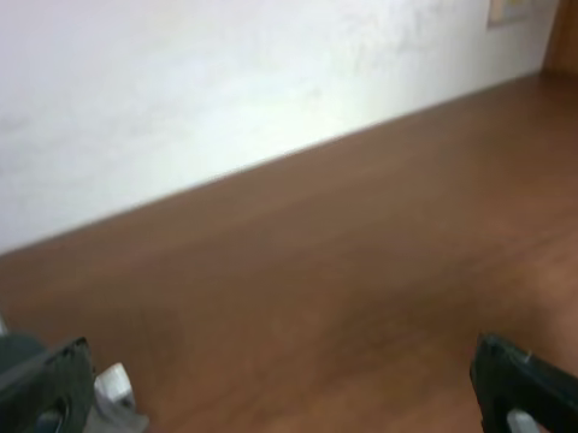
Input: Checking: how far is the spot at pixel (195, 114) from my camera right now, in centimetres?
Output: 59.9
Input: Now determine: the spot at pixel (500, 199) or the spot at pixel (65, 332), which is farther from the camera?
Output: spot at pixel (500, 199)
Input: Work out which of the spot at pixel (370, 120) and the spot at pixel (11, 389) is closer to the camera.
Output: spot at pixel (11, 389)
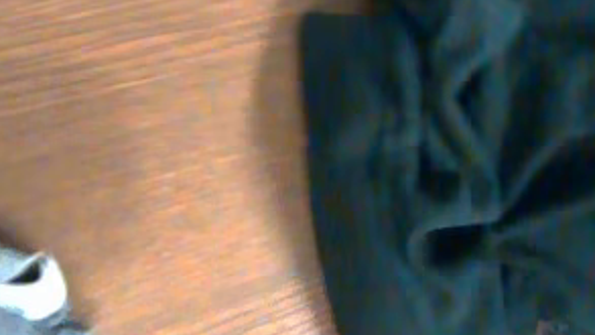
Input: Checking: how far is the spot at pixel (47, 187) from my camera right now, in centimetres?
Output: 34.8
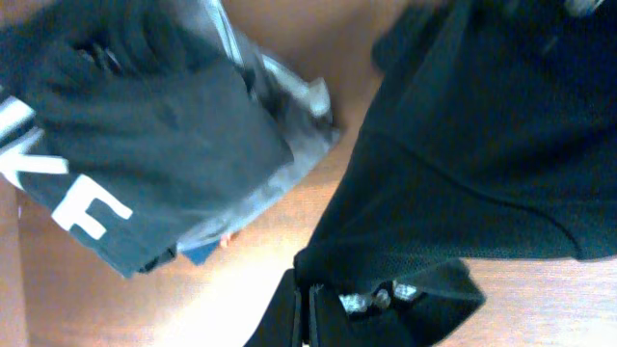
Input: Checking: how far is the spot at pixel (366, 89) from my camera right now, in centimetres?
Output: 31.6
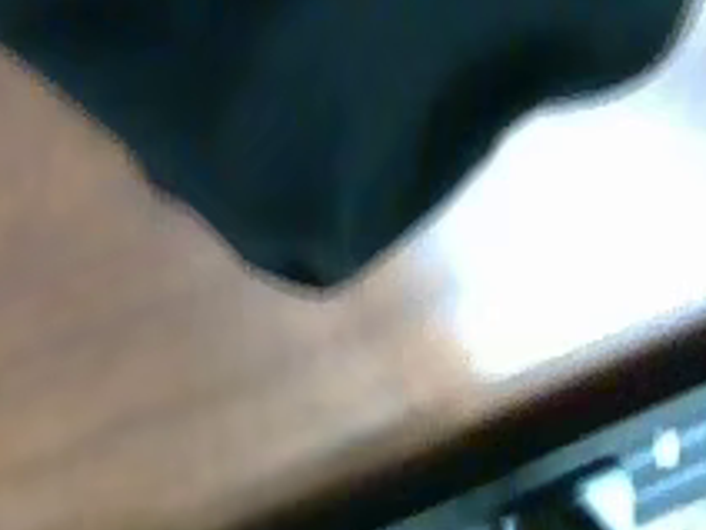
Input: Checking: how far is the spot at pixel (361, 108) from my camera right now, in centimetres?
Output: 27.6
